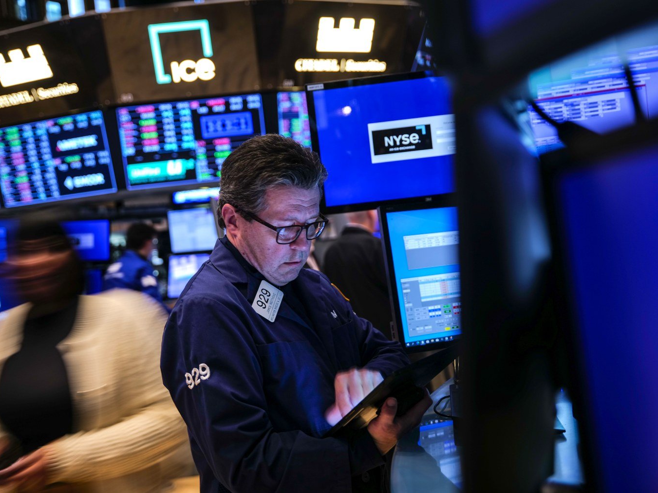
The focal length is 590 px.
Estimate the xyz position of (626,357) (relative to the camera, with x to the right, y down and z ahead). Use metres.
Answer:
(0.21, 0.08, 0.42)

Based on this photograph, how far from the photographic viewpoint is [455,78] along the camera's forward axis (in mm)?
425

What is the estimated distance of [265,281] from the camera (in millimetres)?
1450

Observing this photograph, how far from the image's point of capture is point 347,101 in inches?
81.7

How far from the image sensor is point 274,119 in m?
4.23

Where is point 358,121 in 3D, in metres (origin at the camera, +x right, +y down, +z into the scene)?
(0.10, -0.44, 2.08)

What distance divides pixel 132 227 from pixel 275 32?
2.06 m

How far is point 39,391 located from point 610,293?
1.73m

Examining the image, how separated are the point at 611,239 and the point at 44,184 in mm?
4739

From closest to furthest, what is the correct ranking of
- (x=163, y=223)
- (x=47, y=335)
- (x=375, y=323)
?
(x=47, y=335) → (x=375, y=323) → (x=163, y=223)

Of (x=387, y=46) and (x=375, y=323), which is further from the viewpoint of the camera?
(x=387, y=46)

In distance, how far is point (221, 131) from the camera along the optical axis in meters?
4.27

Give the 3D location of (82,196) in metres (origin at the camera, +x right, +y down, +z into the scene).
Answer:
(-1.83, -0.37, 4.44)

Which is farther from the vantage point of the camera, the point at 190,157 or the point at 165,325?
the point at 190,157

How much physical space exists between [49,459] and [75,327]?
38 cm

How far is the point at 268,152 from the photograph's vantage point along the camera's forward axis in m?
1.42

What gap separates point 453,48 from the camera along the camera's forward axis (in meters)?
0.43

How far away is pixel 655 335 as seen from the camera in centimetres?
41

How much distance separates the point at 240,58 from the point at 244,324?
3189mm

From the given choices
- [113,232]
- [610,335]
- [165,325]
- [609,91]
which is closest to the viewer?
[610,335]

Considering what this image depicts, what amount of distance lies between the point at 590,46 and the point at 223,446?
3.42 ft

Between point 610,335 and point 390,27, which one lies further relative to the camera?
point 390,27

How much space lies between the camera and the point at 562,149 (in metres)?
0.44
